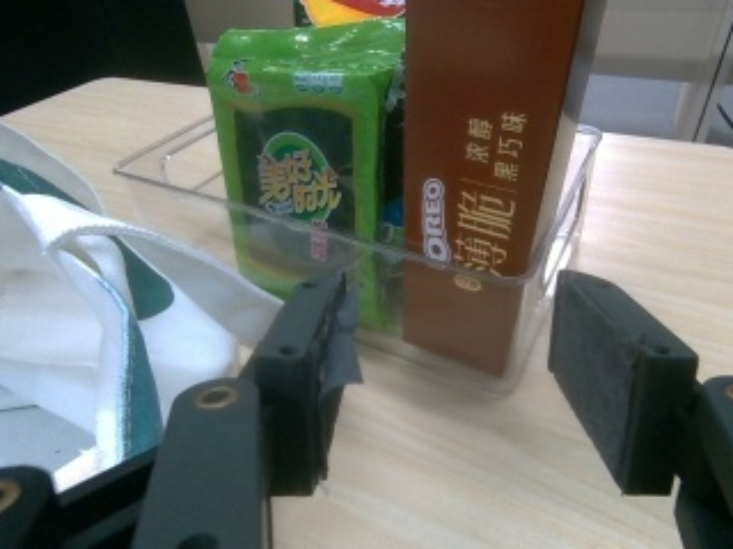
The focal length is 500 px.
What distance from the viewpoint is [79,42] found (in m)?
1.349

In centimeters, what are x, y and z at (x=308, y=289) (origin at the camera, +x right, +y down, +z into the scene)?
(-1.1, 0.3, 9.4)

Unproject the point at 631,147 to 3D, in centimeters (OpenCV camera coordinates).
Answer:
(23.8, -11.5, 42.9)

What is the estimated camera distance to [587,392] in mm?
86

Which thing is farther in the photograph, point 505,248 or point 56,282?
point 56,282

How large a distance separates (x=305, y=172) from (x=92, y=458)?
0.501 ft

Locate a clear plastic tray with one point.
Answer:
(218,188)

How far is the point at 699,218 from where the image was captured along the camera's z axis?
34.0 cm

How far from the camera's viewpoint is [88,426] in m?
0.246

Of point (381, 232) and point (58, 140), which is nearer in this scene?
point (381, 232)

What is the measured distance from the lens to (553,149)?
159 mm

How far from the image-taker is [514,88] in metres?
0.153

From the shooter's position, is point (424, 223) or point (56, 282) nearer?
point (424, 223)

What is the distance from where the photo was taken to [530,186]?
0.170m

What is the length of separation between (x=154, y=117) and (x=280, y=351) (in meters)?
0.586

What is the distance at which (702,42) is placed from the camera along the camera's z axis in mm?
1248

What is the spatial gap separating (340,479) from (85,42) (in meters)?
1.522

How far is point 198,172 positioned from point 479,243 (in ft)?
0.811
